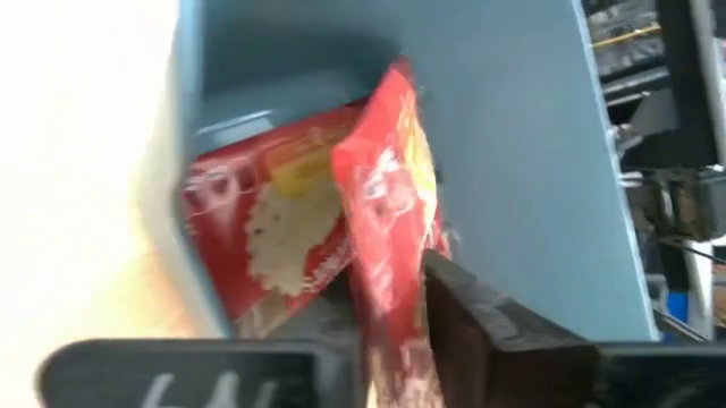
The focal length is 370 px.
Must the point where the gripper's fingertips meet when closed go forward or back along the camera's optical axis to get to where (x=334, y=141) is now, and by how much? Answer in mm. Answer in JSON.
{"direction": "forward", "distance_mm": 40}

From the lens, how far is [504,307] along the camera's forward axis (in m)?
0.069

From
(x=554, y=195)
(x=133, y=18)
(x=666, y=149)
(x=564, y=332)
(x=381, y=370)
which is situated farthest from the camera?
(x=666, y=149)

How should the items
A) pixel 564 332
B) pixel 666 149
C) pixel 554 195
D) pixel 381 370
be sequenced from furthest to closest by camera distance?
1. pixel 666 149
2. pixel 554 195
3. pixel 381 370
4. pixel 564 332

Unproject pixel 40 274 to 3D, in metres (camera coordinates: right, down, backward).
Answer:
(-0.106, 0.022, -0.119)

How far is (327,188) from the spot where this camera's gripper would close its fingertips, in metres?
0.050

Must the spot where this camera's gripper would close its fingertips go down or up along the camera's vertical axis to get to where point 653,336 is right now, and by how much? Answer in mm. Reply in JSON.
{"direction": "down", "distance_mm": 52}

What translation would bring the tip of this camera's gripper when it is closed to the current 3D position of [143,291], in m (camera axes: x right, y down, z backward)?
(-0.094, 0.013, -0.029)

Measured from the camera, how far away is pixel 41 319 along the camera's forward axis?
118 mm

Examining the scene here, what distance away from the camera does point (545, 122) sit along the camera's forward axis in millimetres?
181

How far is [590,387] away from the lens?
3.7 cm

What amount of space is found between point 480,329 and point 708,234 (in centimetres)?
54.3

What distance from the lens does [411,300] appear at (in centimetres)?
8.6

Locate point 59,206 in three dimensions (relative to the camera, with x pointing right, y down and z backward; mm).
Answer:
(-104, 0, -124)

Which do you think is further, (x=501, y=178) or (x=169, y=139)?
(x=501, y=178)

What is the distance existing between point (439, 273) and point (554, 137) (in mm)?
132

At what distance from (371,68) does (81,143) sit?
133 millimetres

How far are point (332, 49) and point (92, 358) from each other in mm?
160

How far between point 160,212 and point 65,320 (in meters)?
0.047

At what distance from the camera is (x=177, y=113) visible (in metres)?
0.152

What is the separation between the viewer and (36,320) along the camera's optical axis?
11.7cm

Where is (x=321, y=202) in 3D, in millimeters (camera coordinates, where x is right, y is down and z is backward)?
(-17, -2, -142)

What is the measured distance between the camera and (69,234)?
0.410 feet

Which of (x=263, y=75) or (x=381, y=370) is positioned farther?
(x=263, y=75)

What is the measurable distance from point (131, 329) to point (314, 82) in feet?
0.436

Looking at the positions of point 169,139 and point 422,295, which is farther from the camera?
point 169,139

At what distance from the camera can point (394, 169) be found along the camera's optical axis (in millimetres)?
90
